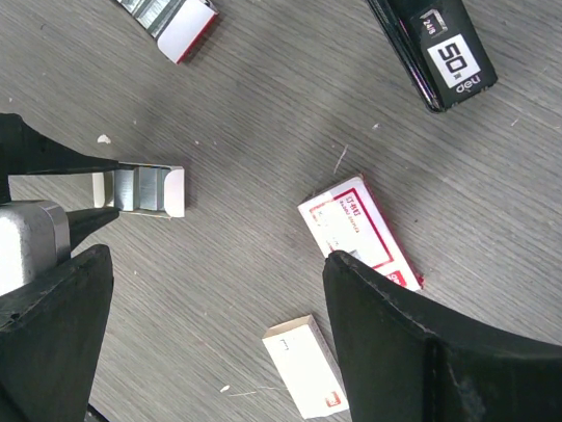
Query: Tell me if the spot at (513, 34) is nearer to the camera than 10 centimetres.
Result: no
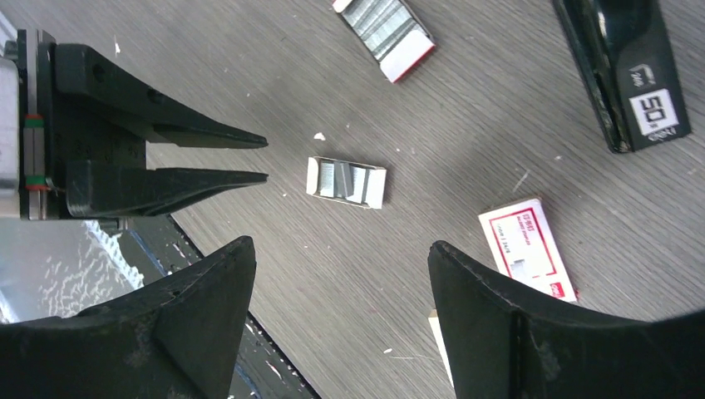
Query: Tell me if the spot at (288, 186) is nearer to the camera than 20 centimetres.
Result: no
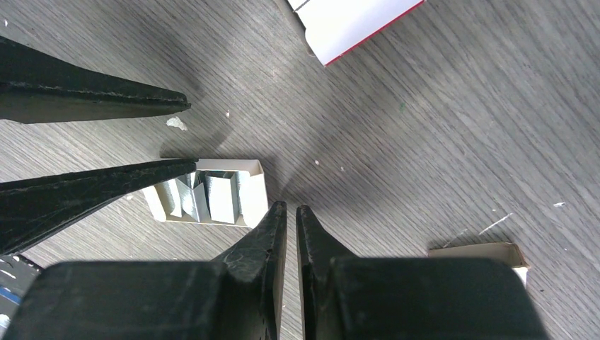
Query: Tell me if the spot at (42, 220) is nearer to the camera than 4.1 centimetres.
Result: no
